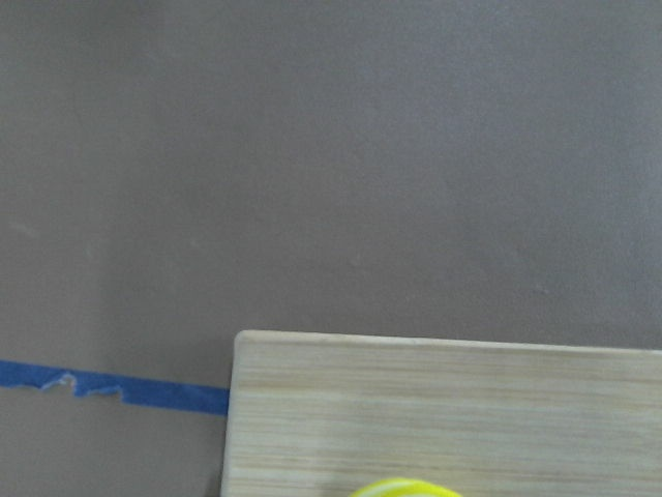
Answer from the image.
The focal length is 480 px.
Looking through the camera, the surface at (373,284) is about 19 cm away.
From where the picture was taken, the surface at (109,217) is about 20 cm away.
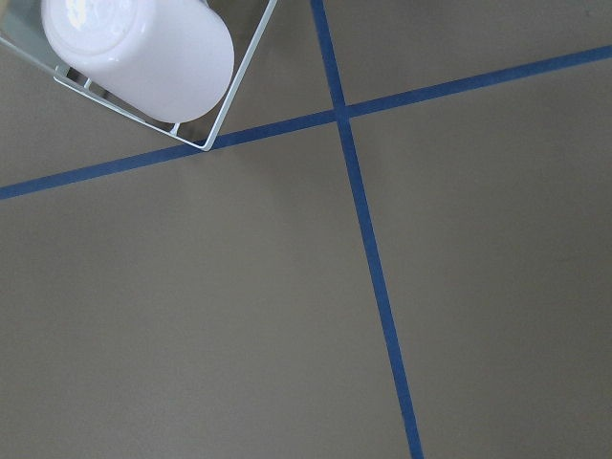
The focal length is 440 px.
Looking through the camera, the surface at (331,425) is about 36 cm away.
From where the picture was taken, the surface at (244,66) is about 35 cm away.
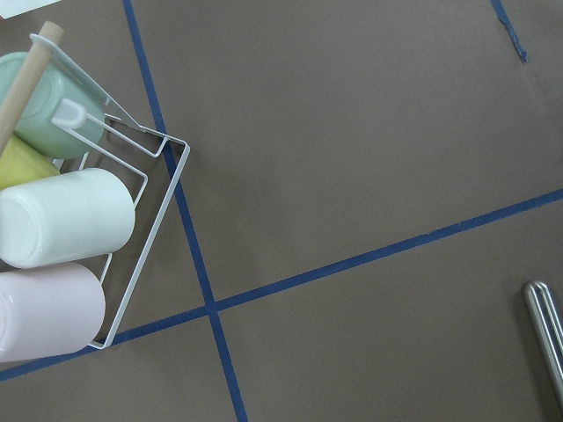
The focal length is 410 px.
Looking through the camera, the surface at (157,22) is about 47 cm away.
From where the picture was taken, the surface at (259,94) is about 45 cm away.
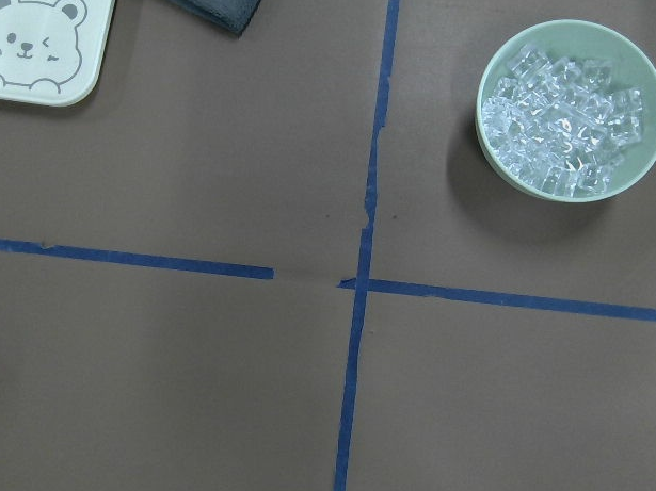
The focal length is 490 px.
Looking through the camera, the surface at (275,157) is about 41 cm away.
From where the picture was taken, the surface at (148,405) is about 39 cm away.
